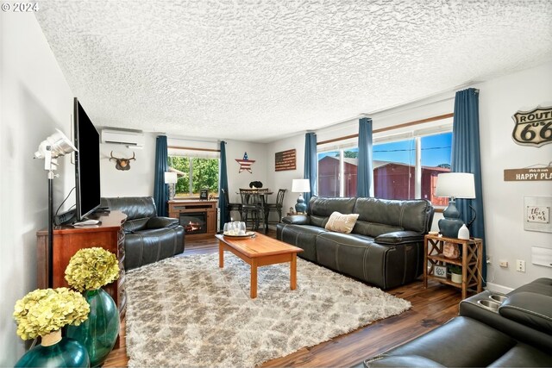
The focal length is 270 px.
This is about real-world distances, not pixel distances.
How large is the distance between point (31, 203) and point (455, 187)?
3.58 meters

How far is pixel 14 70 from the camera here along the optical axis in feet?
4.83

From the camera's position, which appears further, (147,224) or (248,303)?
(147,224)

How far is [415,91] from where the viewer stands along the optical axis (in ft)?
10.7

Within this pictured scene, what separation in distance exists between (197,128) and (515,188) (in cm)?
508

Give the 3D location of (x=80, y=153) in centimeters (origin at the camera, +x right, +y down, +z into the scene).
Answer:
(-153, -24, 208)

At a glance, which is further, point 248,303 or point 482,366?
point 248,303

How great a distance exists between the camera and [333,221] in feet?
13.4

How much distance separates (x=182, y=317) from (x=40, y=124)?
72.7 inches

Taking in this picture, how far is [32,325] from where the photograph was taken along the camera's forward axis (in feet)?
3.67

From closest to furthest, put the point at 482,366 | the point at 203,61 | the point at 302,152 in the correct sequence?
the point at 482,366 → the point at 203,61 → the point at 302,152

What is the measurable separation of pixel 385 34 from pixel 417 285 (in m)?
2.66

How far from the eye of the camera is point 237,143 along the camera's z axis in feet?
23.2

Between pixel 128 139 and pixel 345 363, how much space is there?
5.55 metres

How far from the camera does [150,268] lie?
11.5ft

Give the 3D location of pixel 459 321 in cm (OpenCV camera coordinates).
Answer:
(96, 72, 139)

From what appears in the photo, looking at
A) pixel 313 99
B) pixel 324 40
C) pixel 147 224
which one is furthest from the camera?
pixel 147 224

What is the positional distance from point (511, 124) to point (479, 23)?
56.6 inches

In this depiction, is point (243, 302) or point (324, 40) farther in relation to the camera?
point (243, 302)

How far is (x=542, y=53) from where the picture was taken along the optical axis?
2.34 meters

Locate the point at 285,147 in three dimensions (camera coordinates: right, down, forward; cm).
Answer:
(23, -93, 679)

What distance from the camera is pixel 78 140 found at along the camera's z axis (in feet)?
6.00

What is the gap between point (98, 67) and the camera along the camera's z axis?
2.63m
